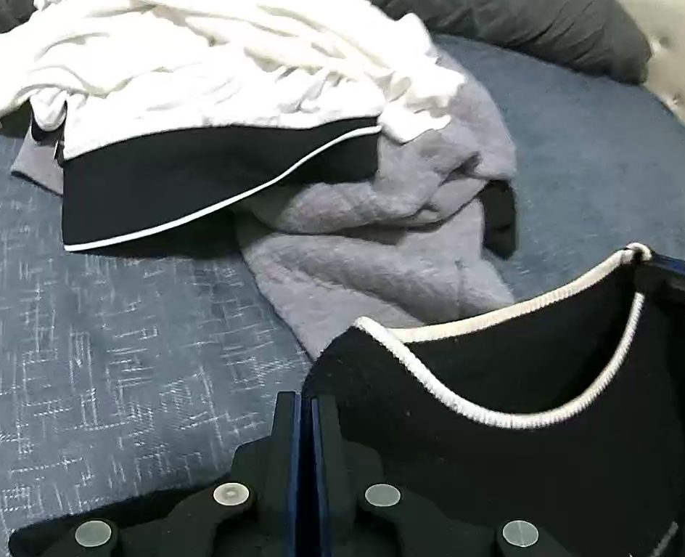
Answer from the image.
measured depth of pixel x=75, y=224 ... 22 cm
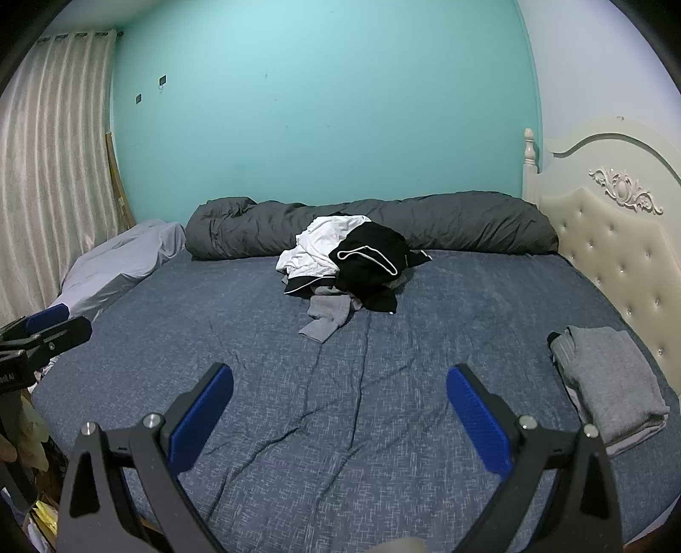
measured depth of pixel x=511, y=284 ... 76 cm
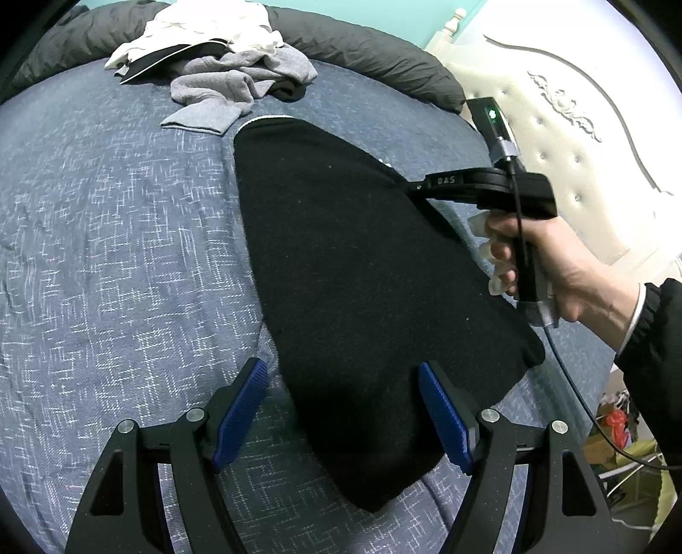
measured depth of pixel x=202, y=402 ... 12 cm
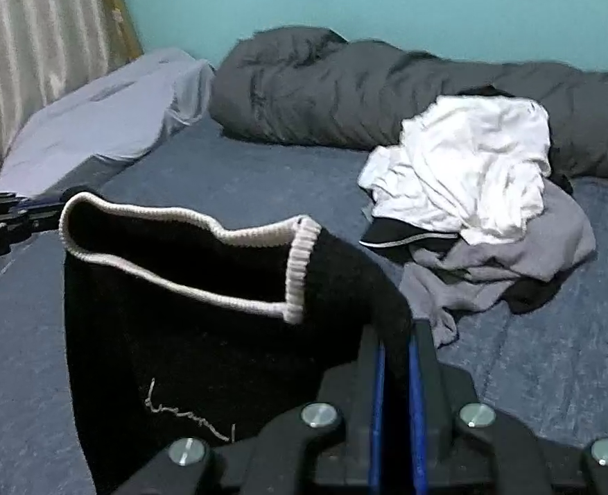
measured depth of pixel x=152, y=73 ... 150 cm
